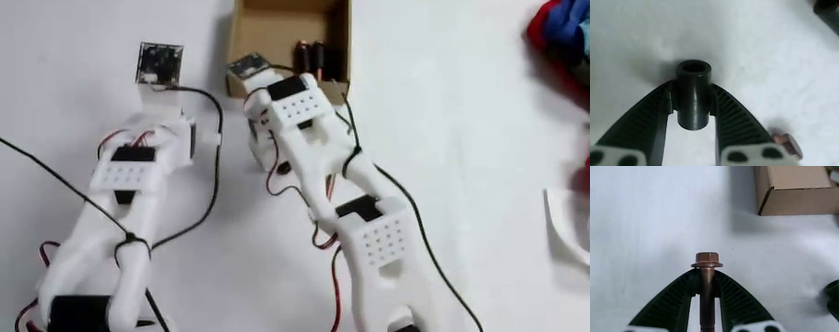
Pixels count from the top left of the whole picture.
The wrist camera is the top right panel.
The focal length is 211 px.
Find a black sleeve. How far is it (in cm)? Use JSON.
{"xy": [694, 96], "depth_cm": 12.5}
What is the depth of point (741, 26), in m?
0.140
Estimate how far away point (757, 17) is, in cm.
13.7
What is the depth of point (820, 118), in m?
0.169
